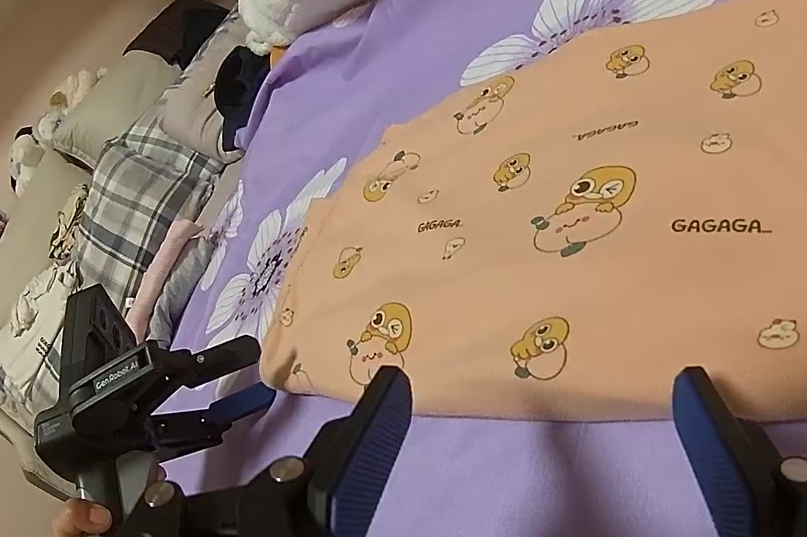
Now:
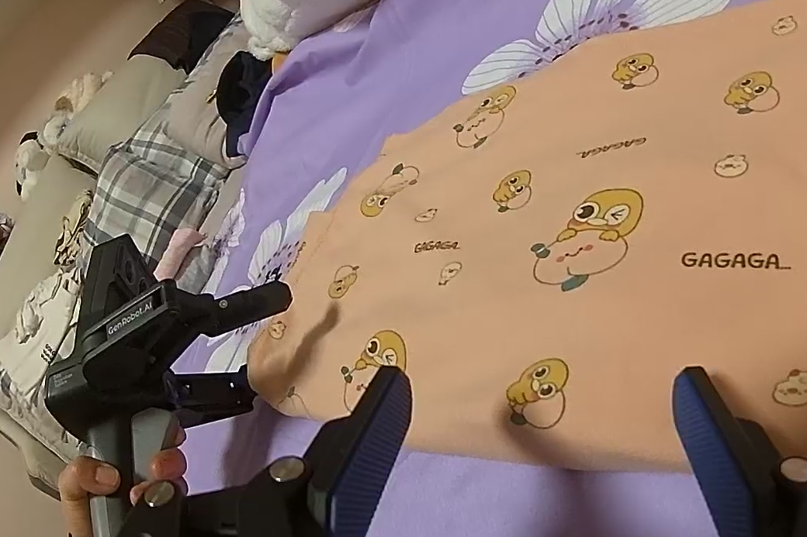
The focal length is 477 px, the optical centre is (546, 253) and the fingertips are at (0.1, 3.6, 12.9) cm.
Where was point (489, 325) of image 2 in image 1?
[492, 292]
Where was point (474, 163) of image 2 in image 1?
[474, 148]
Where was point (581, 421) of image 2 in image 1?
[581, 371]
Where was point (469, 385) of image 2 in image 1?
[474, 345]
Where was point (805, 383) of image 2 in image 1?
[787, 330]
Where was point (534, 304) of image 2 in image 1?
[534, 270]
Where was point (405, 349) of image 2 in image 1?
[410, 317]
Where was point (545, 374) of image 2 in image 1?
[546, 331]
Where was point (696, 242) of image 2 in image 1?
[685, 210]
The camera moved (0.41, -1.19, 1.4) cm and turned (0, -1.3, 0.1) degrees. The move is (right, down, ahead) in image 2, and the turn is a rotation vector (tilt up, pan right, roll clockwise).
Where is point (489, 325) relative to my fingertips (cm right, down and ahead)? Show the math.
Match in image 1: (492, 292)
Lens distortion: small
Without the rotation = (492, 292) rotated by (0, 1.3, -0.1) degrees = (503, 292)
Disparity in y = 292 − 325 = -33 px
Pixels from centre = 292 − 253 = 39 px
Depth = (focal length × move down − pixels from centre × move ahead) / disparity = (477 × (-1.19) − 39 × 1.4) / (-33) = (-567.63 − 54.6) / (-33) = -622.23 / (-33) = 18.9 cm
Right of the camera = (x − centre x) × depth / focal length = (489 − 546) × 18.9 / 477 = -2.3 cm
Down from the camera = (y − centre y) × depth / focal length = (325 − 253) × 18.9 / 477 = 2.9 cm
From the fingertips = (right, down, depth) − fingertips = (-2.3, 2.9, 18.9) − (0.1, 3.6, 12.9) = (-2.4, -0.7, 6.0) cm
Is that point where the fingertips would close? no
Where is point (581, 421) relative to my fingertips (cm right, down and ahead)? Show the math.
Match in image 1: (581, 371)
Lens distortion: too large to triangulate
Estimated depth ≈ 13.3 cm
Right of the camera ≈ 1.0 cm
Down from the camera ≈ 4.9 cm
From the fingertips = (right, down, depth) − fingertips = (1.0, 4.9, 13.3) − (0.1, 3.6, 12.9) = (0.9, 1.3, 0.4) cm
Is that point where the fingertips would close? maybe
